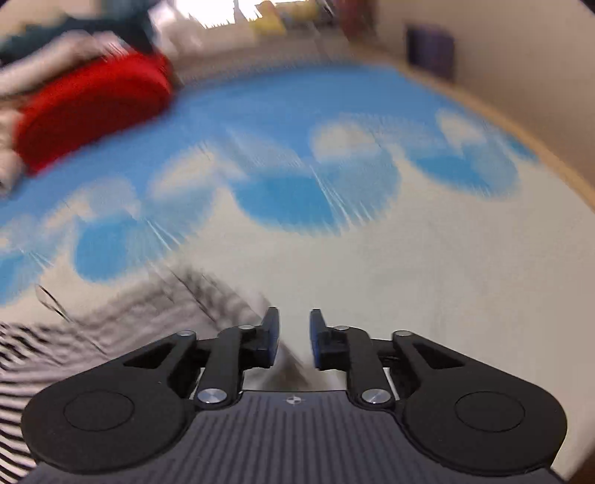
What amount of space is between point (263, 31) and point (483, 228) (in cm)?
118.1

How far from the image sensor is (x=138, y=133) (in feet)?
2.133

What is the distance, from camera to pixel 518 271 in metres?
0.252

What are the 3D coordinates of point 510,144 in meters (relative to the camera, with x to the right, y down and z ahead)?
(0.478, -0.233, 0.445)

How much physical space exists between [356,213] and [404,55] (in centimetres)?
114.6

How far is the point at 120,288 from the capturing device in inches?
11.37

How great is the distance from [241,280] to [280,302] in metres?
0.051

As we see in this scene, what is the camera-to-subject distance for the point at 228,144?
50.9 cm

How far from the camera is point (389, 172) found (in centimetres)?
39.8

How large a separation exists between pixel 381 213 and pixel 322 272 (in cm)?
11.9

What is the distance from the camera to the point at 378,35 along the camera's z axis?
3.263 feet

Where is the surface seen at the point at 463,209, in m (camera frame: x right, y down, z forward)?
(0.235, -0.057, 0.333)

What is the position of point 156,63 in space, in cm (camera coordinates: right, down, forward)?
(-45.3, -60.9, 67.2)

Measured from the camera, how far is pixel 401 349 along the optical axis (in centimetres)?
7.9

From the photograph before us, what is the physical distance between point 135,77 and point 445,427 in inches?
34.61

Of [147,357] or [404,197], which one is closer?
[147,357]

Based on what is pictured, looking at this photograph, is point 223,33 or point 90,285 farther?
point 223,33

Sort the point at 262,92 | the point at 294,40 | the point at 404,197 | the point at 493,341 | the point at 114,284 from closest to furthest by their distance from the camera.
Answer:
the point at 493,341 < the point at 114,284 < the point at 404,197 < the point at 262,92 < the point at 294,40

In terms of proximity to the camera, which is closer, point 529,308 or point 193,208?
point 529,308

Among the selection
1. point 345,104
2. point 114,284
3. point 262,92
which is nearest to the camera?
point 114,284

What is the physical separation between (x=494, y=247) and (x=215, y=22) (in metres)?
1.552

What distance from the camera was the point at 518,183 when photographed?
0.363 meters

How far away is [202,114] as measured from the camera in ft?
2.169
